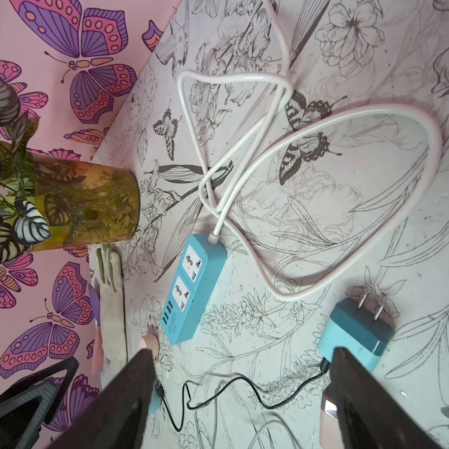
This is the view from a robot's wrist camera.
true width of the power strip at (203, 257) - 56 millimetres
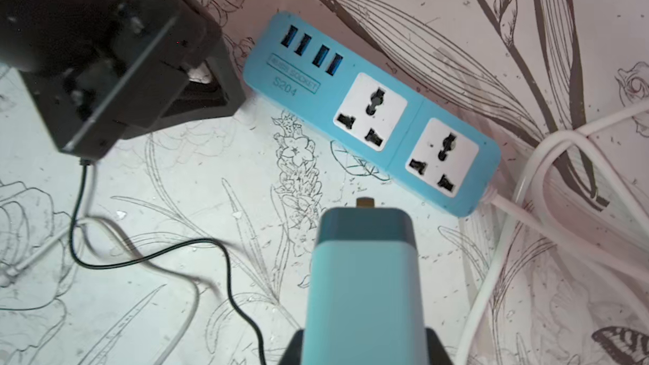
true width of the blue power strip - 48 millimetres
